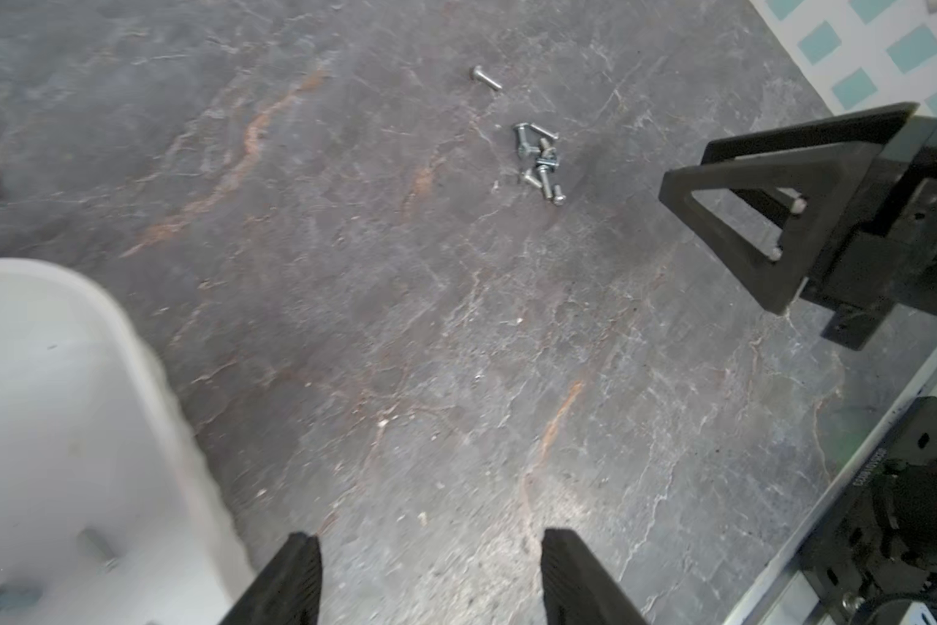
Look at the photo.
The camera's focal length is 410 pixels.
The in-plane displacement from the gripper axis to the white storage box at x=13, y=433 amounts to 20 cm left and 4 cm down.
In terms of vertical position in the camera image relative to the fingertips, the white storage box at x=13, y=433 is further up.
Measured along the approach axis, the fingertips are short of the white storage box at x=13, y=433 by 9 cm.
